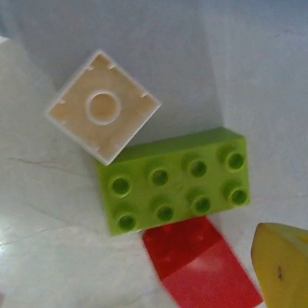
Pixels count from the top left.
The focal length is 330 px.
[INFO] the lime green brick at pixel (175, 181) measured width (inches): 1.4
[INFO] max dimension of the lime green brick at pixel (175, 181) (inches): 2.4
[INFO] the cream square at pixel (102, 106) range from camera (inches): 4.9
